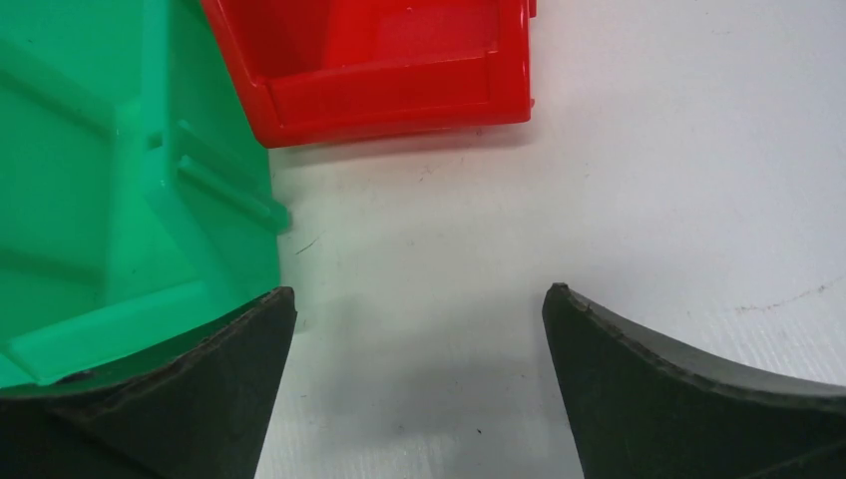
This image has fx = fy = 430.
Input: How far left or right of the fingertips is the red bin at [353, 69]? Use a full sentence.
Output: The side offset from the fingertips to the red bin at [353, 69] works out to 1.0 in left.
Input: How far off is the green bin at [89, 137] from whoever took this picture? Use a full sentence.
Output: Looking through the camera, the green bin at [89, 137] is about 9.4 in away.
Input: You're trying to reach the green bin at [89, 137]. Move left or right? Use a full sentence.
Output: With respect to the fingers, the green bin at [89, 137] is located on the left.
Input: Tell me the distance from the camera to the red bin at [353, 69]. Use a full sentence.
Output: The image puts the red bin at [353, 69] at a depth of 6.7 in.
